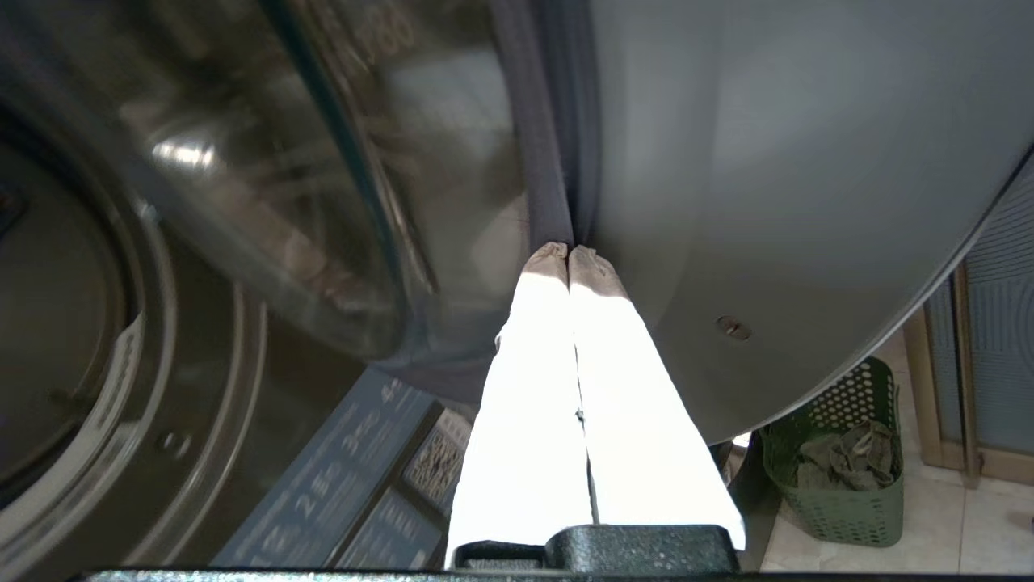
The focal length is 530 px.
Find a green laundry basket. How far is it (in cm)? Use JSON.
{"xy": [845, 516], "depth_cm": 118.2}
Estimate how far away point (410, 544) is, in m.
0.58
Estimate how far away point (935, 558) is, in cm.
120.3
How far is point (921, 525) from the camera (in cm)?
123.7
